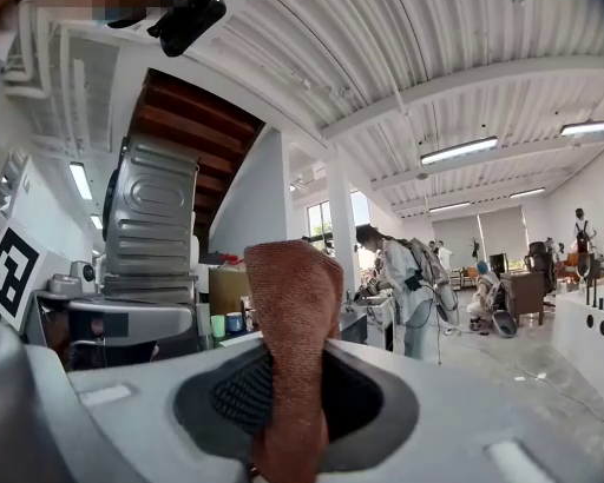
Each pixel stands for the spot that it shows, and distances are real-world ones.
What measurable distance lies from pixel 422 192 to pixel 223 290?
16.477 ft

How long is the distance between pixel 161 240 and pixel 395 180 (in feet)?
13.269

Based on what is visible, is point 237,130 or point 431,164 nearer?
point 237,130

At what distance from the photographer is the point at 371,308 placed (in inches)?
54.74

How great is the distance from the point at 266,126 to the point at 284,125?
263mm

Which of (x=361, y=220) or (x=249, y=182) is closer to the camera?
(x=249, y=182)

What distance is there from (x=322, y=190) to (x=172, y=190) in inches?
139.49

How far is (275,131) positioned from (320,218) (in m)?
2.508

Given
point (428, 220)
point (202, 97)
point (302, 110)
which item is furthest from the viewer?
point (428, 220)

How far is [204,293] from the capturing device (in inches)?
56.84

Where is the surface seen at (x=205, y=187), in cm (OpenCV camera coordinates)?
(-122.4, -70.1, 207.2)

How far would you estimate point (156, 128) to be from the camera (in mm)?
1292

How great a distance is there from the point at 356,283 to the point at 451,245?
13.643 ft

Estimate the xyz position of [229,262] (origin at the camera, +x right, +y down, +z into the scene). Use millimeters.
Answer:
(-535, 149, 1247)

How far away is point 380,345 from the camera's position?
1.298 m

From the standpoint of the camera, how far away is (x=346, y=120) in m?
1.972

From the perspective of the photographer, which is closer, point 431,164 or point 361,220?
point 431,164

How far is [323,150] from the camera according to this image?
223.7 centimetres

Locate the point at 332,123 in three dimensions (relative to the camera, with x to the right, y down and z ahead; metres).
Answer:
(0.400, -1.563, 2.110)

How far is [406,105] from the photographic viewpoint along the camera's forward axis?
58.90 inches

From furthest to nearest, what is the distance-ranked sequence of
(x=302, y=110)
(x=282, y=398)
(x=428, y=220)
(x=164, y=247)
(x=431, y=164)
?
(x=428, y=220) > (x=431, y=164) > (x=302, y=110) > (x=164, y=247) > (x=282, y=398)

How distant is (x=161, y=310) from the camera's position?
125mm

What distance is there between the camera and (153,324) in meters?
0.117
